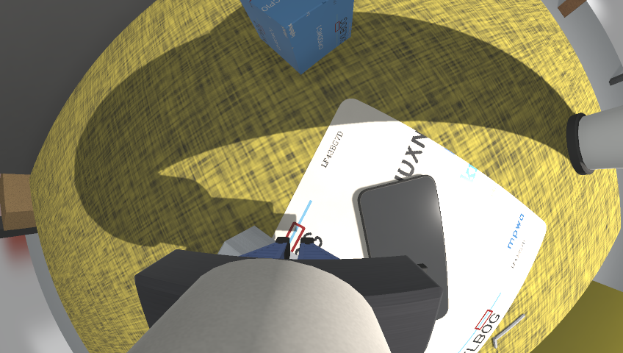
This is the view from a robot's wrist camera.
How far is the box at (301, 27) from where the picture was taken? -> 14.1 cm
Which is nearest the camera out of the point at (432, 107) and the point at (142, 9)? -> the point at (432, 107)
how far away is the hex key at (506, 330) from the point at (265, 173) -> 35.8 cm
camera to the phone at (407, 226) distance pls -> 18.5 cm
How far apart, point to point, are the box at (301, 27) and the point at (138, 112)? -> 23.1 cm
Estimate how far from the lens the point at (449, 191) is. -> 19.0 cm
